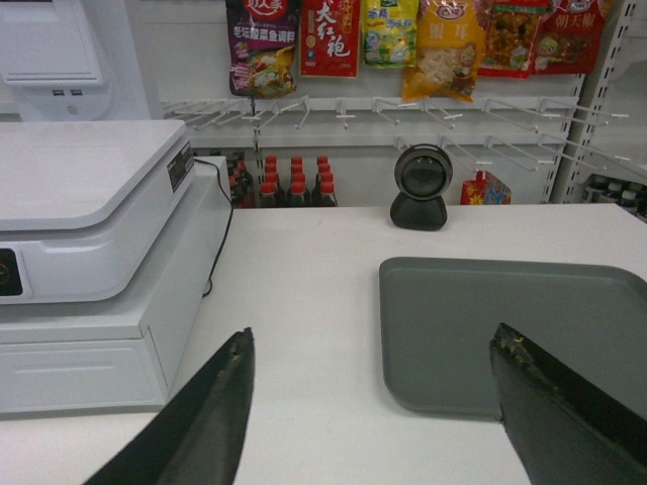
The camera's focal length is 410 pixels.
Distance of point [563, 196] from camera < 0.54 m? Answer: nope
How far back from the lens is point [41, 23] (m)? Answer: 0.487
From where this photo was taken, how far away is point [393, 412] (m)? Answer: 0.368
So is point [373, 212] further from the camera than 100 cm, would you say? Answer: nope
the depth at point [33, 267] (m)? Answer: 0.289
